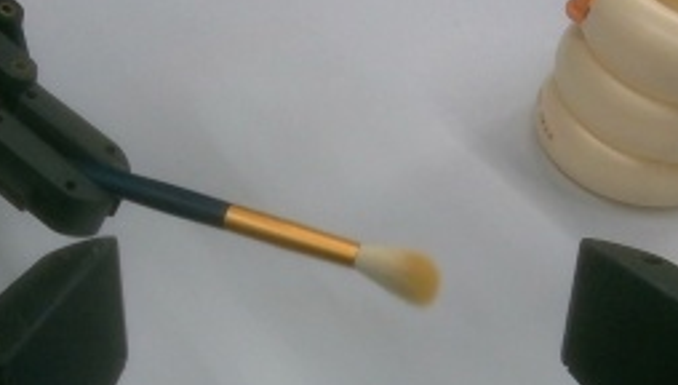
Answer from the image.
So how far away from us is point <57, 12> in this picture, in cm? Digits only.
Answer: 38.8
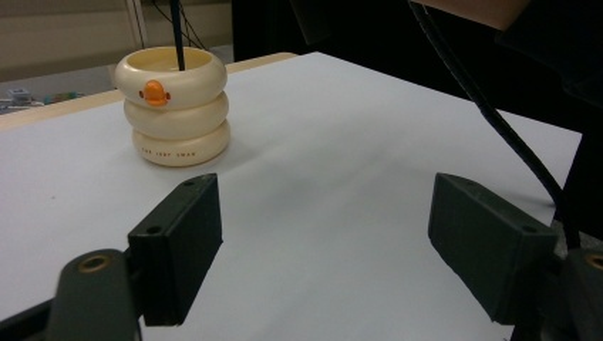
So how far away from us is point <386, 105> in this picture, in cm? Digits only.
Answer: 48.9
